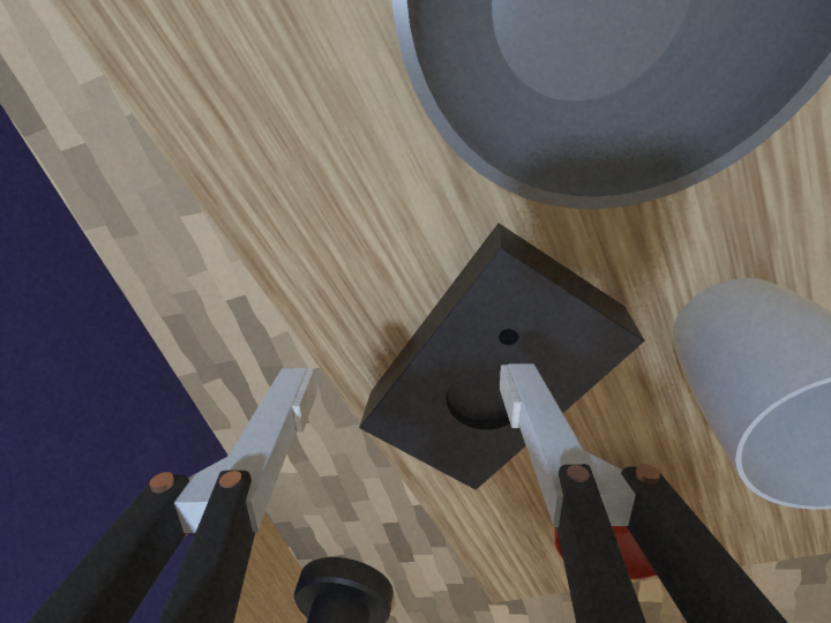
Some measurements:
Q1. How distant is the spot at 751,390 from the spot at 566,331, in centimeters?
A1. roughly 7.5 centimetres

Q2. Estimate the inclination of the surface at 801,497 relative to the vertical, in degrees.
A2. roughly 0 deg

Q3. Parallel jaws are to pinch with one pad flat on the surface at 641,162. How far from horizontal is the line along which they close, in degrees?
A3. roughly 21 deg

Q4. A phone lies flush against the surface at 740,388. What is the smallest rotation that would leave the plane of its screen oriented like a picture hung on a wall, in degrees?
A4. roughly 1 deg

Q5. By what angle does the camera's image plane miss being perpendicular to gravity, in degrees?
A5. roughly 31 deg

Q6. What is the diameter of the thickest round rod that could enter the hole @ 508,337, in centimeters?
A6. roughly 1.0 centimetres

